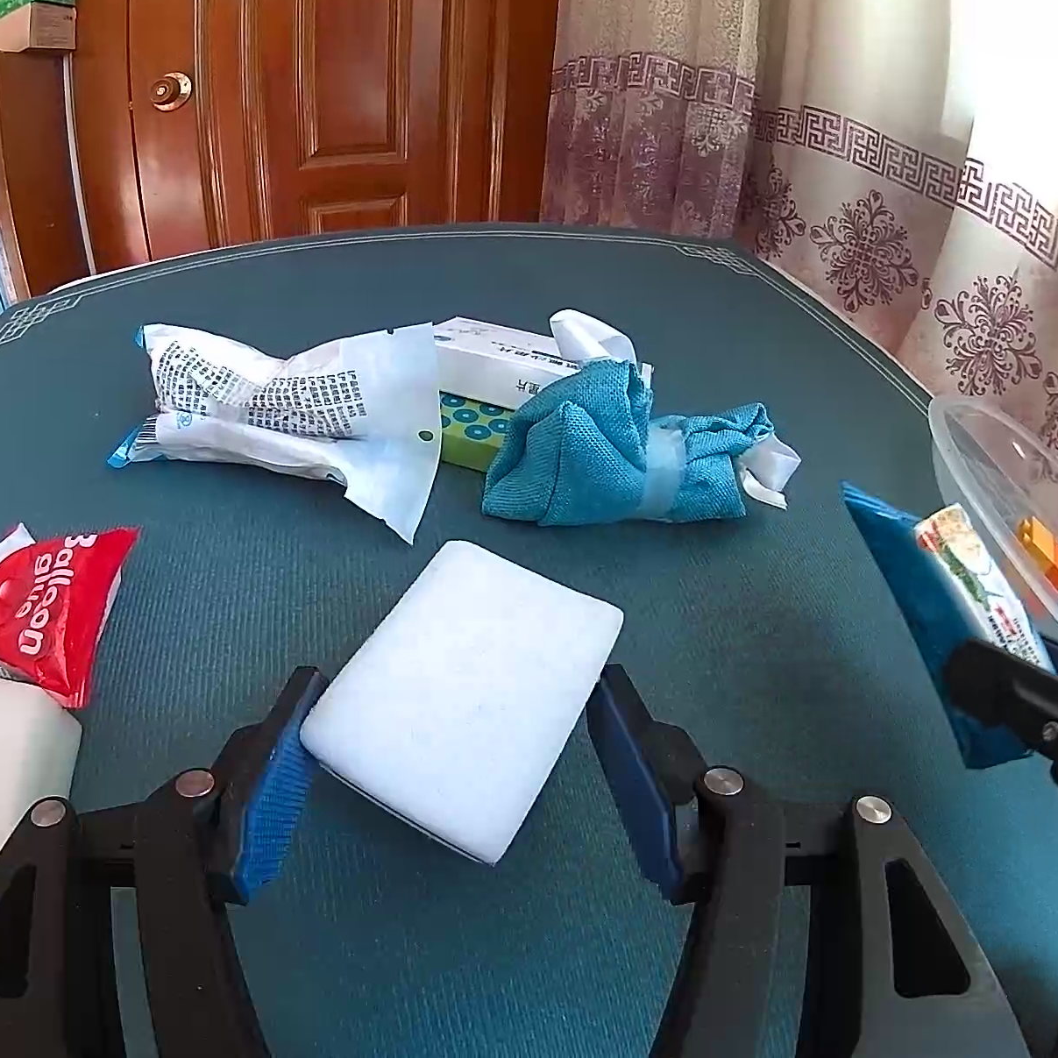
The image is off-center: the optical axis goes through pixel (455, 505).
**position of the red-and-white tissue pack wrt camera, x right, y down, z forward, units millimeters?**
(-128, 24, 121)

